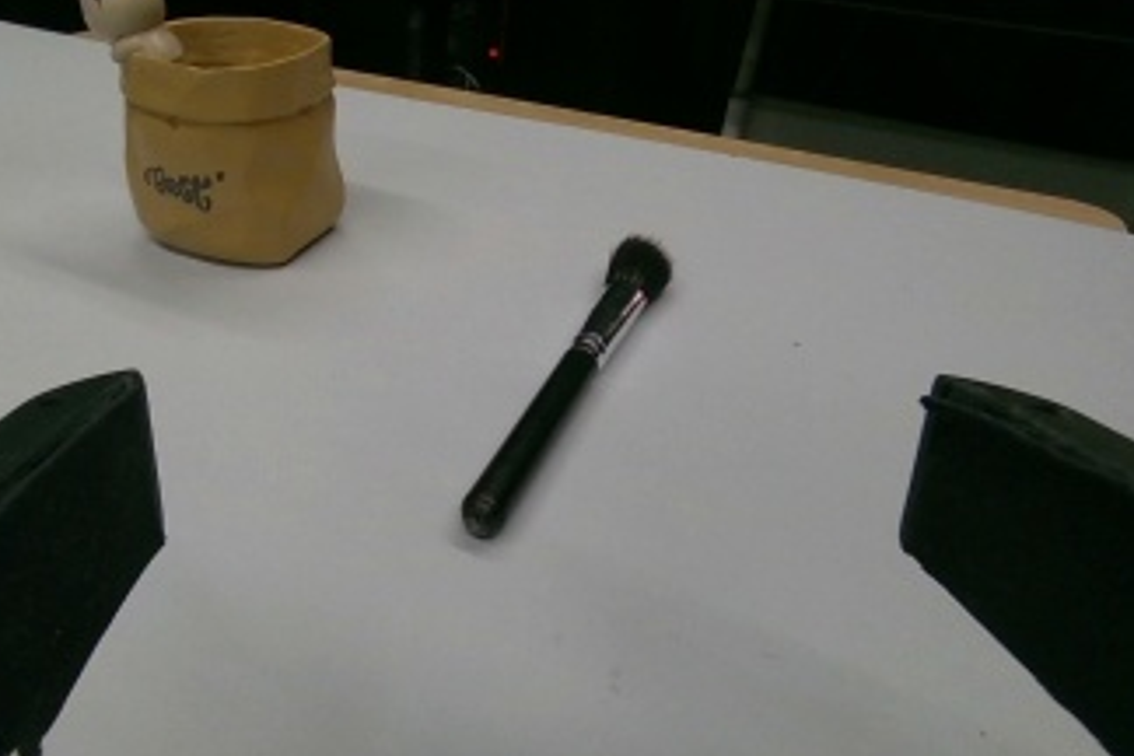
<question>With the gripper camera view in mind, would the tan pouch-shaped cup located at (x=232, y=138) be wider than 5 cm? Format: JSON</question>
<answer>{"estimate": true}</answer>
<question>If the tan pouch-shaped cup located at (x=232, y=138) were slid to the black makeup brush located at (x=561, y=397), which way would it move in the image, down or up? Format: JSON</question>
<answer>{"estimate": "down"}</answer>
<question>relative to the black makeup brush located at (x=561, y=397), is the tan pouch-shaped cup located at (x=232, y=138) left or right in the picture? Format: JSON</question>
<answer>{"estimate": "left"}</answer>
